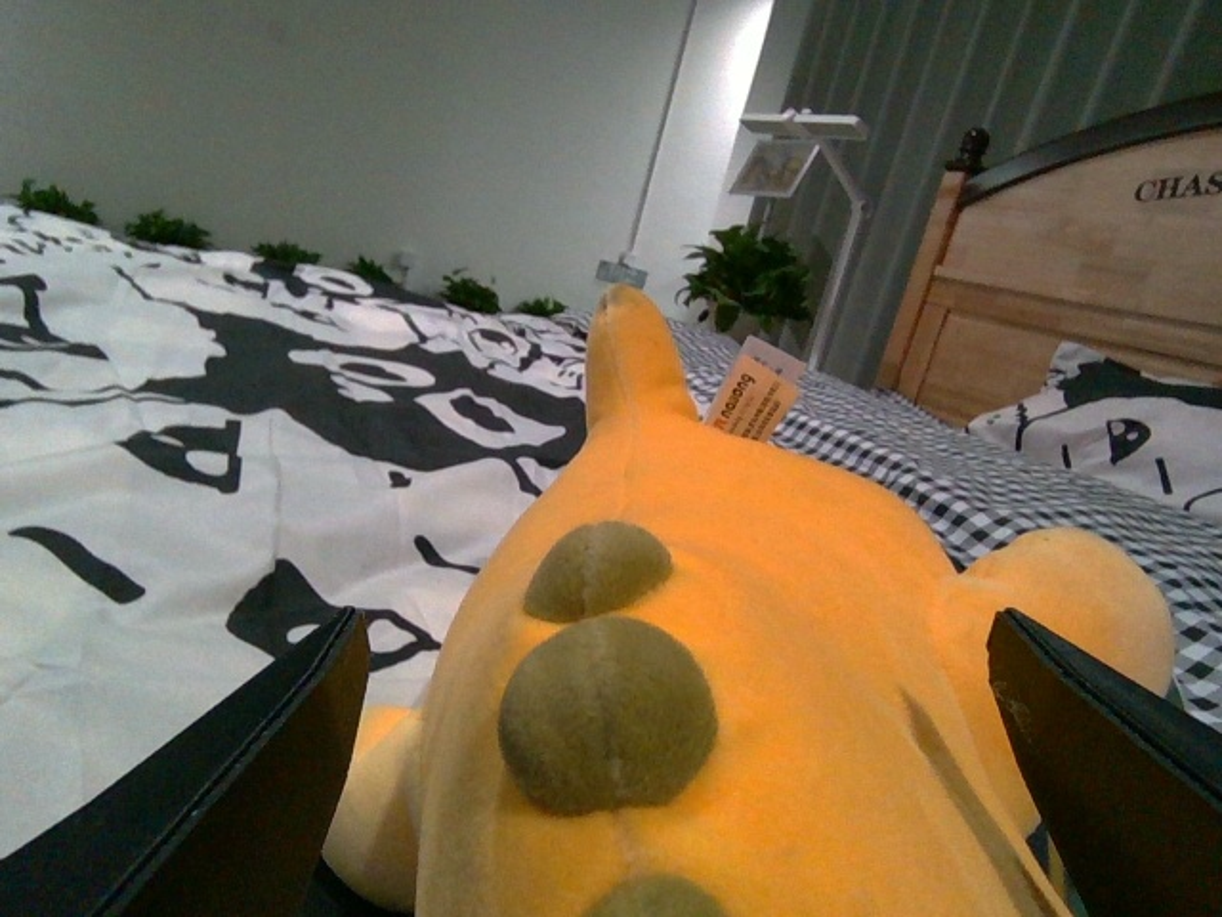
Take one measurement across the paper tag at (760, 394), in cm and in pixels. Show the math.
Real span: about 2.1 cm
Edges: (727, 376), (787, 410)
Apparent span = sqrt((787 - 727)^2 + (410 - 376)^2) = 69 px
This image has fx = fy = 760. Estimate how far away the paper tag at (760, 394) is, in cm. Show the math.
Depth = focal length * real span / apparent span = 760 * 2.1 / 69 = 23.1 cm
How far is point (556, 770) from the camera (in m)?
0.076
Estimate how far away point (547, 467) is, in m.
0.492
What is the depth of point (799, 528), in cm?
15.7
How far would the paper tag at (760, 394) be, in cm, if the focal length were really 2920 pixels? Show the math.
Depth = focal length * real span / apparent span = 2920 * 2.1 / 69 = 88.9 cm
